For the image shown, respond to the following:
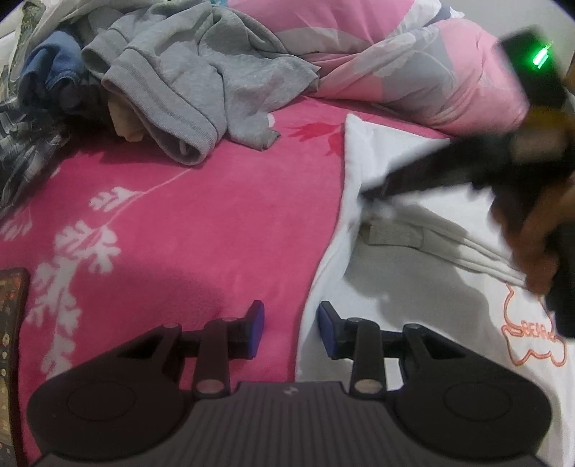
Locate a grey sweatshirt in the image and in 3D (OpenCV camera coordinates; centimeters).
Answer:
[201, 79], at (-9.5, -19.1, 23.8)

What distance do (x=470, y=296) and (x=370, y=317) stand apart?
0.378ft

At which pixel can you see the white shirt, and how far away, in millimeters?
(413, 295), 197 millimeters

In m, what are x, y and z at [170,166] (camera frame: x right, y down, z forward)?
(-0.116, -0.087, 0.238)

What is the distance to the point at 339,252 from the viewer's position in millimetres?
191

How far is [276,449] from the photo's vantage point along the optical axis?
43 millimetres

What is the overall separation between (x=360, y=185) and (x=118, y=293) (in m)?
0.220

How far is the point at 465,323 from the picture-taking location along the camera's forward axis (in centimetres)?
18.8

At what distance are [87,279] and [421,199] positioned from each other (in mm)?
304

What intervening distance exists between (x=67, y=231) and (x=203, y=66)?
227 millimetres

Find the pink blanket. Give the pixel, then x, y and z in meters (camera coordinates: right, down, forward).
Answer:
(201, 230), at (-0.067, -0.019, 0.199)

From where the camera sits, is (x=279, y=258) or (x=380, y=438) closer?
(x=380, y=438)

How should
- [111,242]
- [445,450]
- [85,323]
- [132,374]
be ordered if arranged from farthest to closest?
[111,242] > [85,323] > [132,374] > [445,450]

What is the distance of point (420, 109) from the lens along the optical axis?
14.40 inches

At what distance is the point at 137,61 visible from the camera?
0.549 ft

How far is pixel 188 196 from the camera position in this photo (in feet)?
0.717

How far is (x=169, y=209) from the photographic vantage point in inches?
8.10

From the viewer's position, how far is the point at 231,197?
227 millimetres

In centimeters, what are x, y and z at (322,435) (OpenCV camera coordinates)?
(0.7, 3.8, 4.7)

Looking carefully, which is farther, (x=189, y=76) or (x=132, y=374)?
(x=189, y=76)
